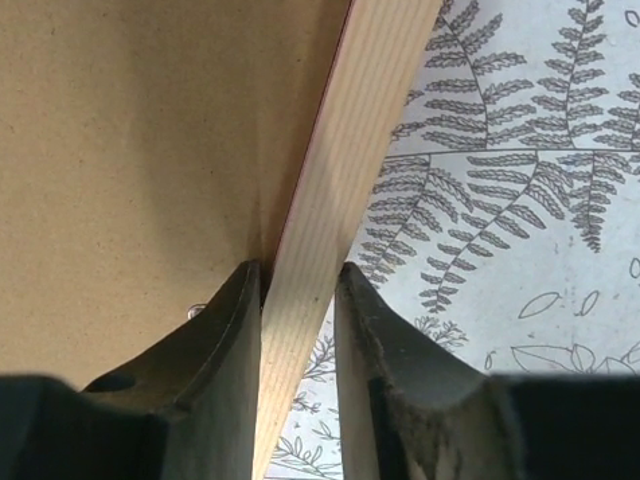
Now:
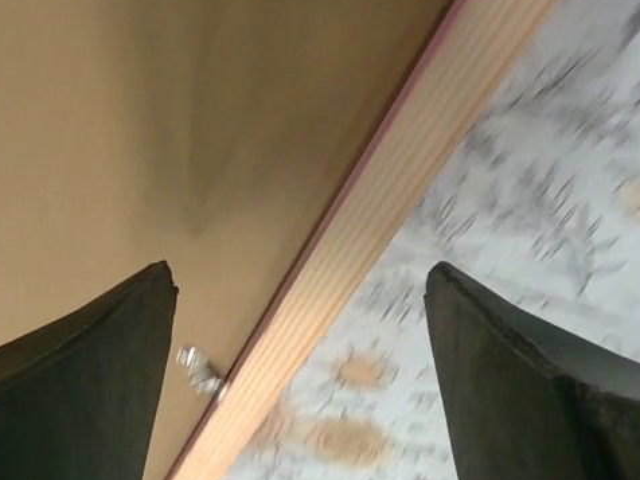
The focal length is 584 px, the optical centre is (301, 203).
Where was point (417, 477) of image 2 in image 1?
out of view
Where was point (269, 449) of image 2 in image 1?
out of view
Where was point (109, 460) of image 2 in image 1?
on the gripper
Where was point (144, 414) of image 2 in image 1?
on the gripper
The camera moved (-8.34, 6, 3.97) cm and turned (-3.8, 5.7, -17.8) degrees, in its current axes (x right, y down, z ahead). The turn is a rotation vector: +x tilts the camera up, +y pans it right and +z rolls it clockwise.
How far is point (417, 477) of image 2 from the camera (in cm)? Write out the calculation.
Same point in image 1: out of view, so can't triangulate
Depth ≈ 22.1 cm
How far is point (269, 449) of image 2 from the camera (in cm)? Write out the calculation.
Same point in image 1: out of view, so can't triangulate
Depth ≈ 22.7 cm
